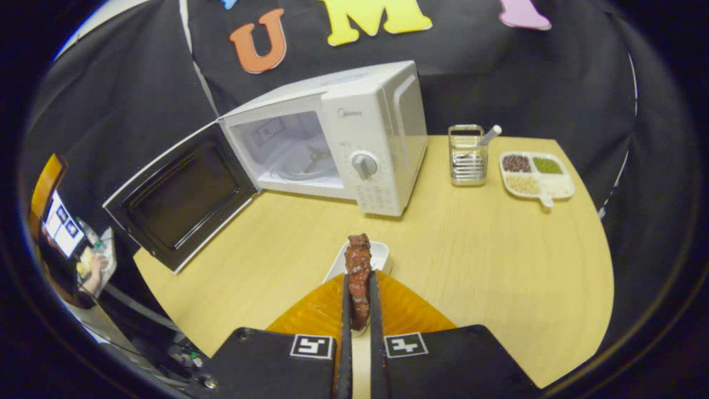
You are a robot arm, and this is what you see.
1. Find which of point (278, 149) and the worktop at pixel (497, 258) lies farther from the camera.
Point (278, 149).
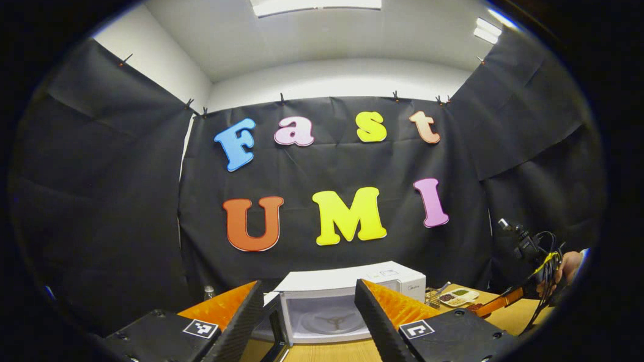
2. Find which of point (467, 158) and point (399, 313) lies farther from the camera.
Point (467, 158).
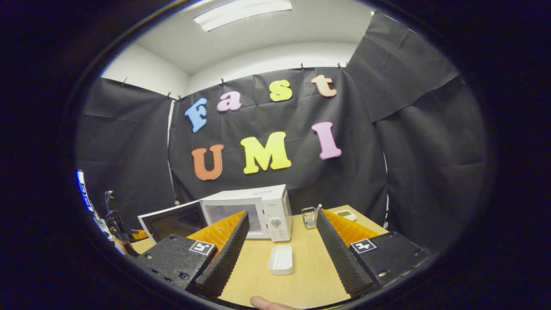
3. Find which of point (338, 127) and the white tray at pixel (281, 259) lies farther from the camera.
Point (338, 127).
